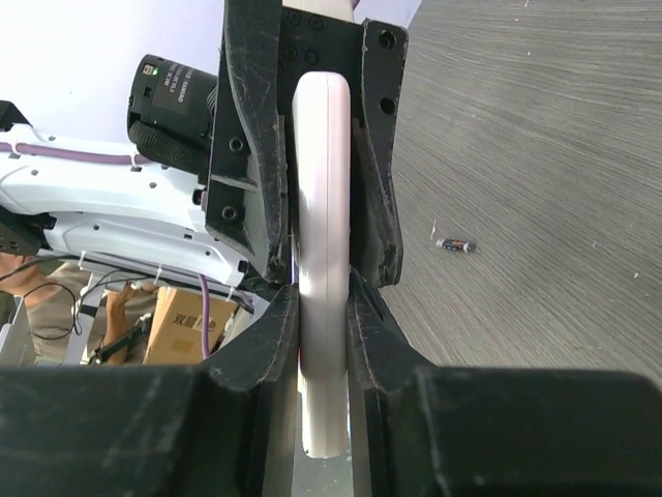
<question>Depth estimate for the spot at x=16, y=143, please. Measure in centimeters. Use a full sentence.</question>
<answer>The camera sees the spot at x=16, y=143 at a depth of 32.2 centimeters.</answer>
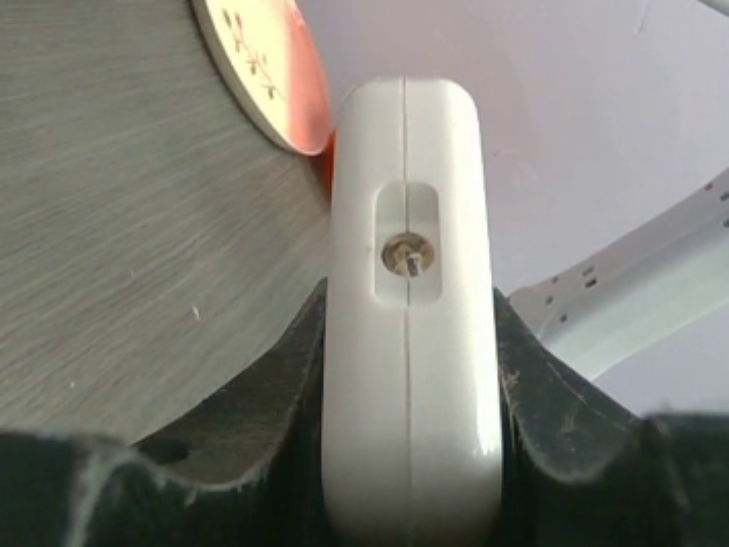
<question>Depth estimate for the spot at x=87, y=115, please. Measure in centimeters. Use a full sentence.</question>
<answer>The camera sees the spot at x=87, y=115 at a depth of 41.4 centimeters.</answer>
